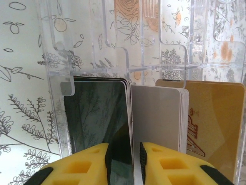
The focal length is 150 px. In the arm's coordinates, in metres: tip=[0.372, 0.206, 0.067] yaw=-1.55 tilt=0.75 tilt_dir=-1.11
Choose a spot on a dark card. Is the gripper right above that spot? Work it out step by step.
Dark card: at (96, 116)
Going straight down, the gripper lands at: (126, 149)
Offset right in the image ≈ -0.012 m
Offset up in the image ≈ 0.021 m
Image right, in the arm's axes = (cos(yaw), sin(yaw)) = (cos(-1.55), sin(-1.55)) = (0.021, -1.000)
Image up, in the arm's axes = (-sin(yaw), cos(yaw)) = (1.000, 0.021)
Move = offset right × image right + offset up × image up = -0.012 × (0.021, -1.000) + 0.021 × (1.000, 0.021) = (0.021, 0.012) m
Goal = tip + move = (0.372, 0.206) + (0.021, 0.012) = (0.393, 0.218) m
Length of the move = √(0.021² + 0.012²) = 0.024 m
Lined up (within 0.02 m)? 0.024 ≥ 0.02, so no
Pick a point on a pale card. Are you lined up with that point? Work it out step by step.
Pale card: at (155, 116)
Going straight down, the gripper lands at: (126, 149)
Offset right in the image ≈ 0.015 m
Offset up in the image ≈ 0.021 m
Image right, in the arm's axes = (cos(yaw), sin(yaw)) = (cos(-1.55), sin(-1.55)) = (0.021, -1.000)
Image up, in the arm's axes = (-sin(yaw), cos(yaw)) = (1.000, 0.021)
Move = offset right × image right + offset up × image up = 0.015 × (0.021, -1.000) + 0.021 × (1.000, 0.021) = (0.021, -0.015) m
Goal = tip + move = (0.372, 0.206) + (0.021, -0.015) = (0.393, 0.191) m
Length of the move = √(0.021² + (-0.015)²) = 0.026 m
Lined up (within 0.02 m)? 0.026 ≥ 0.02, so no
